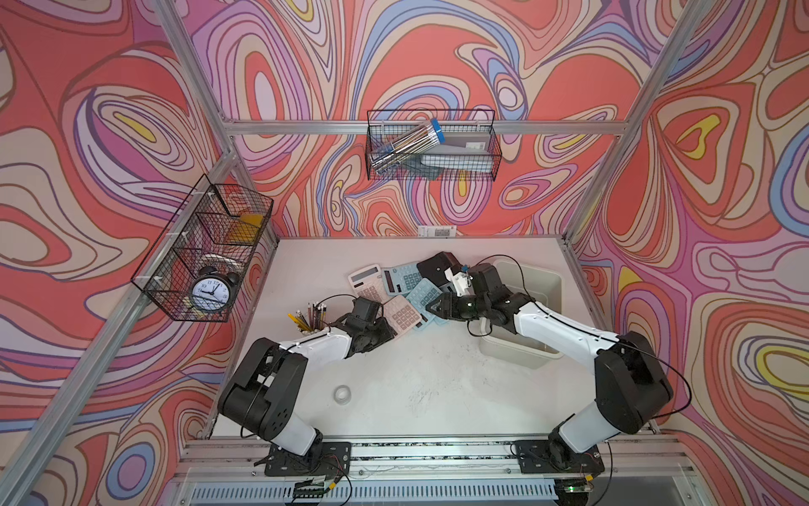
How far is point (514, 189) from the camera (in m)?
1.113
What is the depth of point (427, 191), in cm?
111.2
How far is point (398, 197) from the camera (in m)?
1.133
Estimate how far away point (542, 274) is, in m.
0.923
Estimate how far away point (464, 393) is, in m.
0.853
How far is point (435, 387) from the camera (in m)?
0.859
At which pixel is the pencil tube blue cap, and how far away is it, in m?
(429, 136), 0.791 m
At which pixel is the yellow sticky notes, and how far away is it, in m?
(245, 232), 0.804 m
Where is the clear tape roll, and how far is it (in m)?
(341, 395), 0.845 m
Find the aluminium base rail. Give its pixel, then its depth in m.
(463, 472), 0.741 m
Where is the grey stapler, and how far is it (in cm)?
(451, 158), 89.5 cm
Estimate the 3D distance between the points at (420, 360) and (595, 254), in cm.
73.2
